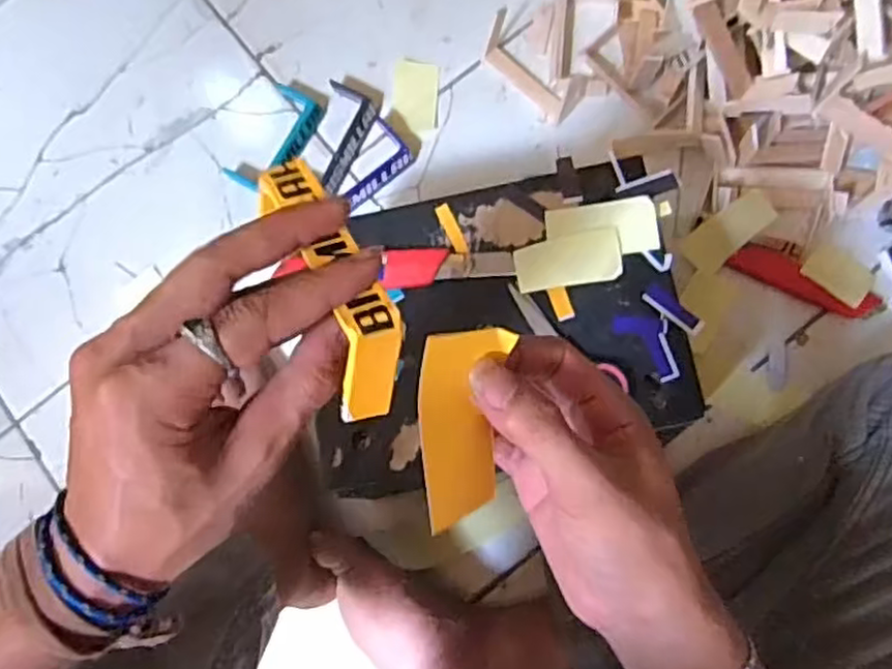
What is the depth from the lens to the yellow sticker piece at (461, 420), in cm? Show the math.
Edge pixels: (473, 330), (443, 532)
Actual span parallel to the image plane ≈ 7.8 cm
Apparent span = sqrt((473 - 443)^2 + (532 - 330)^2) = 204 px
Focal length ≈ 710 px
Distance = focal length * actual span / apparent span = 710 * 7.8 / 204 = 27.1 cm
